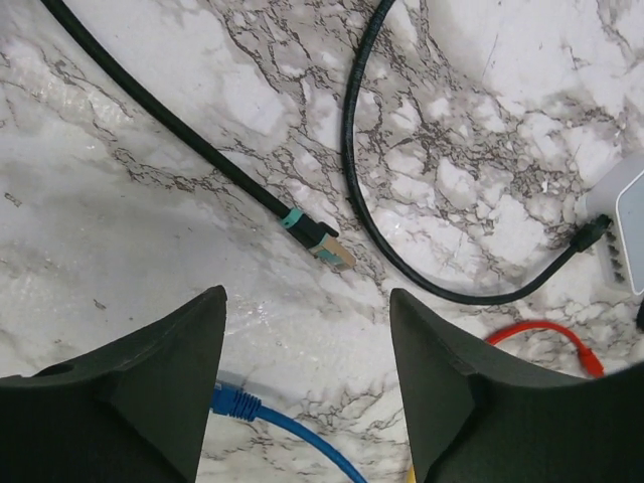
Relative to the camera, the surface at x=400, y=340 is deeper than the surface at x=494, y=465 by 6.3 centimeters.
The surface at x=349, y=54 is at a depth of 19.9 centimeters.
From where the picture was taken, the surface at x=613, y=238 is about 30.8 centimeters away.
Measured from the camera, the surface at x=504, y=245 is 27.7 centimeters away.
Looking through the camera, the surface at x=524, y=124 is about 26.1 centimeters away.
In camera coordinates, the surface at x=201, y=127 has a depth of 17.7 centimeters.
